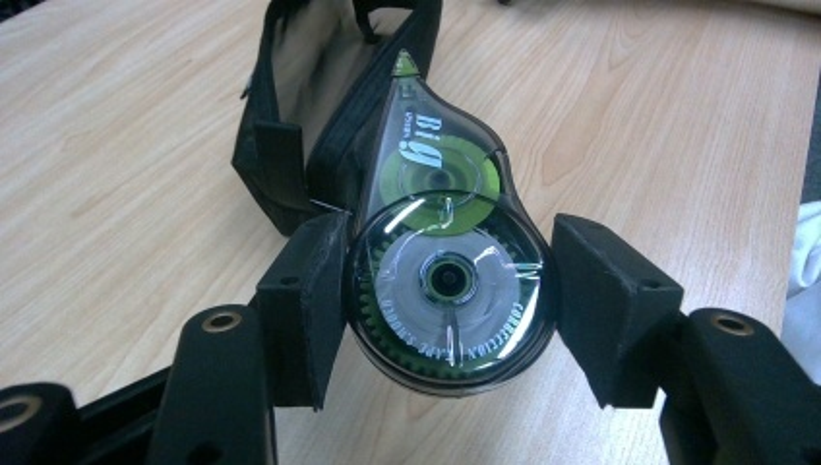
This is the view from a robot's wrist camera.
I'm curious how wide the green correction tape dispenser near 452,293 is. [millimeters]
48 millimeters
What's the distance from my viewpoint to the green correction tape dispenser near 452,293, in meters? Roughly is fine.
The camera is 0.09 meters from the green correction tape dispenser near 452,293.
